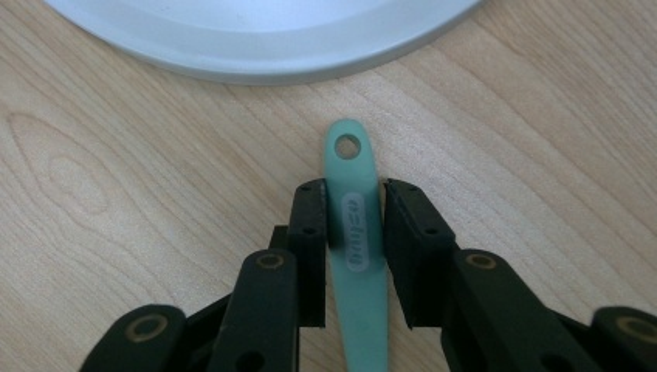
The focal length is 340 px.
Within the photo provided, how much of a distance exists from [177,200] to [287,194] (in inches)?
1.46

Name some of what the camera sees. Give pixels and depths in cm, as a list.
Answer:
- green handle [360, 256]: 9.1 cm

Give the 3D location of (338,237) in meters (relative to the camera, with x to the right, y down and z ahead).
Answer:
(0.003, 0.014, 0.091)

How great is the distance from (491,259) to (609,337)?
0.82 inches

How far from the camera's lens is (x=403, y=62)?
108 millimetres

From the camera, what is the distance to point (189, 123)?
11.1 centimetres

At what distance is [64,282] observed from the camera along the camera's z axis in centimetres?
11.5

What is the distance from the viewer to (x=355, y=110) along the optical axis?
0.110 meters

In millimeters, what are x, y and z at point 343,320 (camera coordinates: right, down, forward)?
(4, 37, 92)

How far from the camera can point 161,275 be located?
0.115m

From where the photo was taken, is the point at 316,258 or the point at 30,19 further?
the point at 30,19

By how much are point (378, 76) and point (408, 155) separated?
2.7 centimetres

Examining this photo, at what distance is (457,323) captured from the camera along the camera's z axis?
68 mm

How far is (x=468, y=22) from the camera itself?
10.7 centimetres

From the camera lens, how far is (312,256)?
71 millimetres

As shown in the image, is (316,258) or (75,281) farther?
(75,281)

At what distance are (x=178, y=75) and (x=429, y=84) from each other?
8.2 cm
